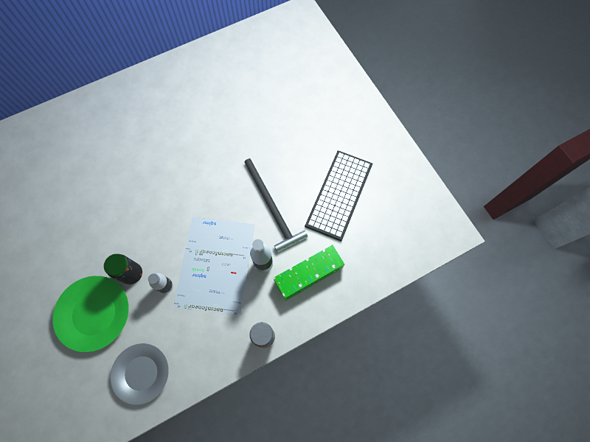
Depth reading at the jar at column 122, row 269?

1.19 m.

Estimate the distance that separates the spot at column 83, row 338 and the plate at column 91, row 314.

0.07 m.

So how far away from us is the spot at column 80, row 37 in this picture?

1.37 m.

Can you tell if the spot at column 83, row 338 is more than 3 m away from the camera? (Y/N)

N.

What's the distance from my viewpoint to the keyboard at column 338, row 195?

1.39 m.

